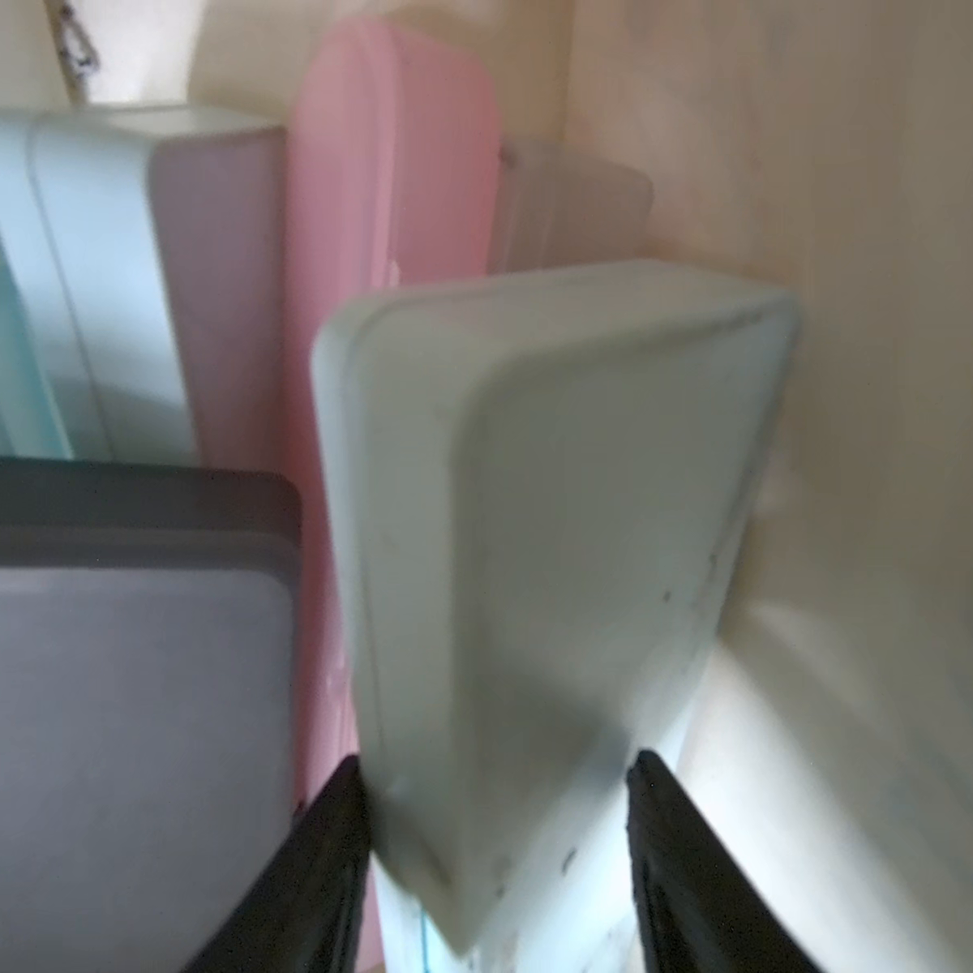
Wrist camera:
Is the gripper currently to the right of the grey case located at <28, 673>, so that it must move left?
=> Yes.
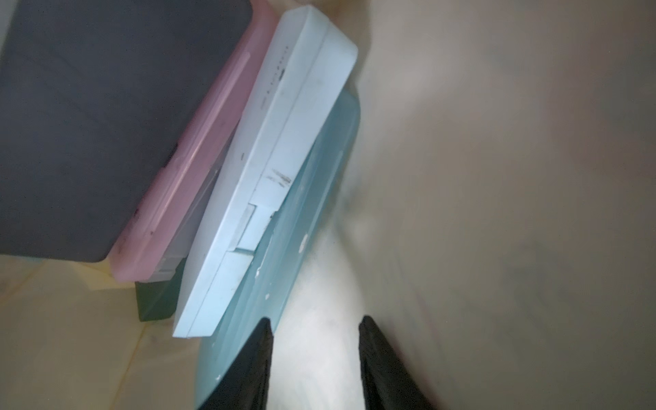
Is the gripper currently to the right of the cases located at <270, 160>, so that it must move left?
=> Yes.
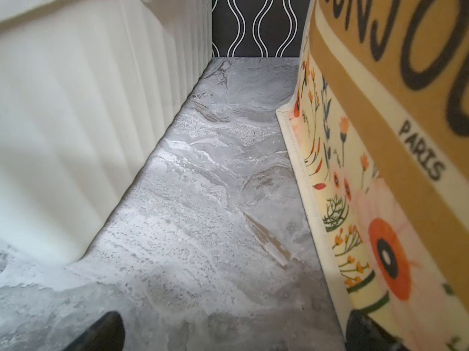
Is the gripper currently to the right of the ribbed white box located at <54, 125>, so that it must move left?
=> Yes.
